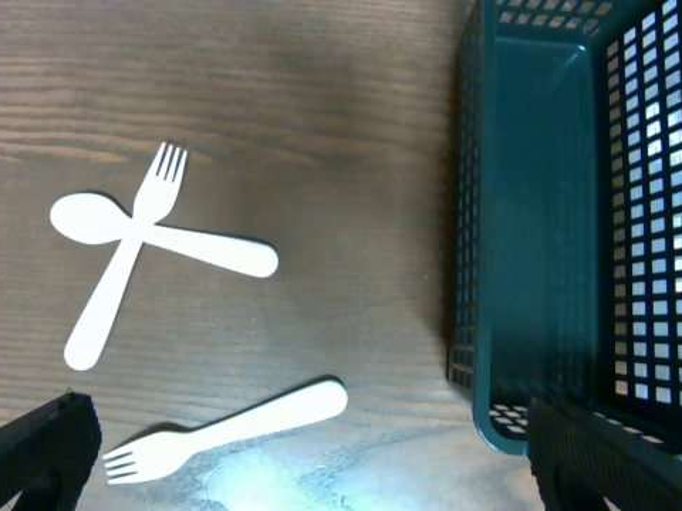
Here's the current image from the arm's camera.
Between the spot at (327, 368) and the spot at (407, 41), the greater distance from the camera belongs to the spot at (407, 41).
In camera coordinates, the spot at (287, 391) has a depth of 0.301 meters.
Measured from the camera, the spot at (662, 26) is 0.301 meters away.
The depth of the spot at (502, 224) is 0.334 meters.
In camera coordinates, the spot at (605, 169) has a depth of 0.338 meters.
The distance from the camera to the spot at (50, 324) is 0.291 meters.
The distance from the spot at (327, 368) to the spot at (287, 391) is 0.030 meters.
